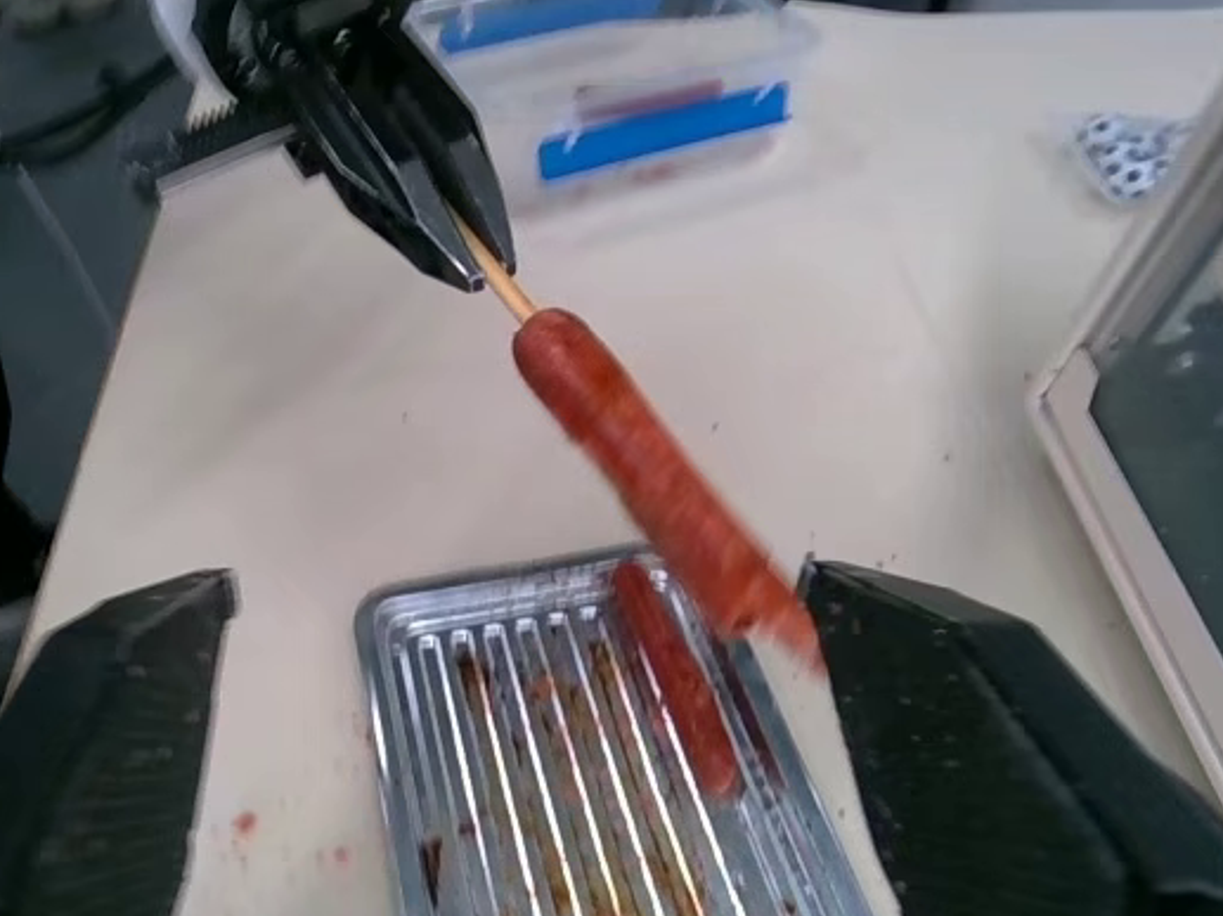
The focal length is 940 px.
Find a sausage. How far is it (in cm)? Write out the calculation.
Pixel: (566, 365)
Opposite edges: (636, 519), (698, 472)
Span in the image = √((698 − 636)² + (519 − 472)²) = 78 px
Physical span ≈ 1.4 cm
Distance from the camera = focal length × physical span / span in the image = 940 × 1.4 / 78 = 16.9 cm
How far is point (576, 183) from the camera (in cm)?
49.8
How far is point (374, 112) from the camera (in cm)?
23.9
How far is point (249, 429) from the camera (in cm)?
40.3
